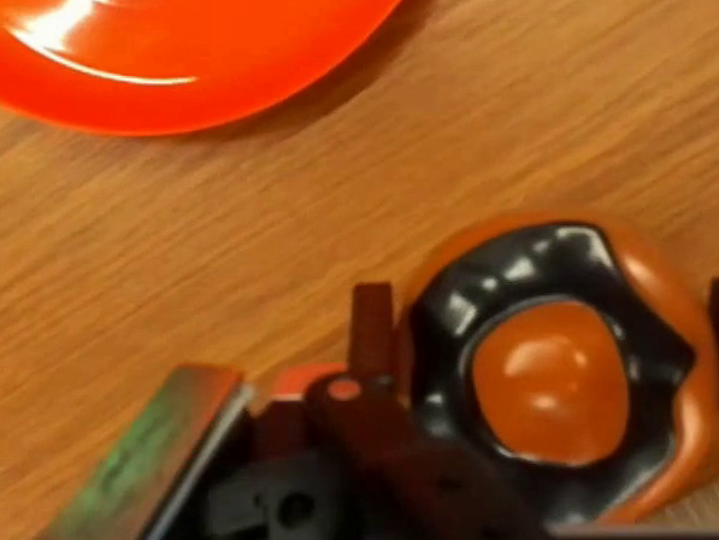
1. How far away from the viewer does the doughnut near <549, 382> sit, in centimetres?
15.4 centimetres
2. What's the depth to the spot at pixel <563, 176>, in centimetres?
25.5 centimetres
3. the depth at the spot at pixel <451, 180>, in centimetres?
25.9 centimetres
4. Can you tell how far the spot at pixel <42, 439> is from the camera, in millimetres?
289 millimetres
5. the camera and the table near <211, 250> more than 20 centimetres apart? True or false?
True
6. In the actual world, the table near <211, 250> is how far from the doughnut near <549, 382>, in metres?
0.143 metres
